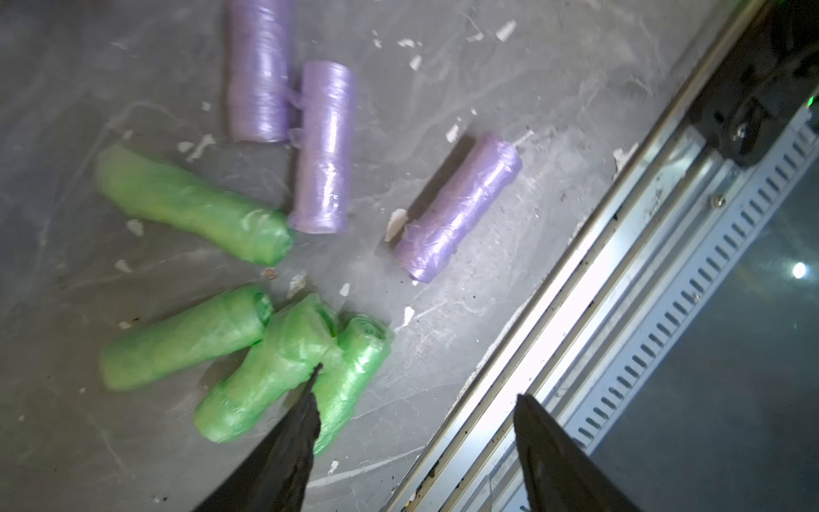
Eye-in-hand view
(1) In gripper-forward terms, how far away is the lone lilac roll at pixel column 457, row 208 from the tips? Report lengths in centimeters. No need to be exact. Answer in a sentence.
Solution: Moving straight along its axis, the tool tip reaches the level of the lone lilac roll at pixel column 457, row 208 after 12 cm.
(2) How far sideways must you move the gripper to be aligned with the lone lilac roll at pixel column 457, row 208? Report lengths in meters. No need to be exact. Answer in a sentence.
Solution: The side-to-side move that centers the gripper on the lone lilac roll at pixel column 457, row 208 is 0.03 m to the right.
